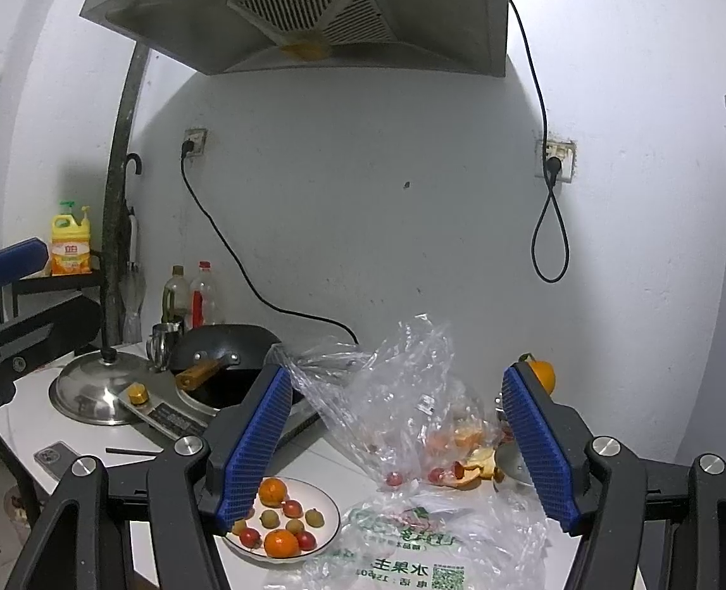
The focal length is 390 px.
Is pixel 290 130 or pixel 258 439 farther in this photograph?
pixel 290 130

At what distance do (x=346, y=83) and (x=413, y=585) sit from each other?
41.14 inches

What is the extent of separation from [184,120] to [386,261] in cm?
80.6

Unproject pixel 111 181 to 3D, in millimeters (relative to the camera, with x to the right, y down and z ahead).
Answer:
(-858, -358, 1074)

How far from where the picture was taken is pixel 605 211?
0.74 meters

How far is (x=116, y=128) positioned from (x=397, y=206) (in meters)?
1.01

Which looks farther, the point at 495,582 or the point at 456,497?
the point at 456,497

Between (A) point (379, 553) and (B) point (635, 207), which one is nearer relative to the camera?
(A) point (379, 553)

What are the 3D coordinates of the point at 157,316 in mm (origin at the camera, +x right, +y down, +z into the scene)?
(-689, 83, 1175)

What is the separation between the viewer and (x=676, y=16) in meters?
0.57

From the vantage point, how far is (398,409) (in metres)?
0.64

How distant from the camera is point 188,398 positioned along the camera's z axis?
0.65 meters

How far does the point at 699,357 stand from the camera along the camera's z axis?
2.271ft

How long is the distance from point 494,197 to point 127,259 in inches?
44.97

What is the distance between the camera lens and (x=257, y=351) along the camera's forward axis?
0.79 metres

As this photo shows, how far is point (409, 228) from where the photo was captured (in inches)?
34.99

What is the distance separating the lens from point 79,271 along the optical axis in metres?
1.00

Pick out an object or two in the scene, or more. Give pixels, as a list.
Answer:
- phone (50, 459)
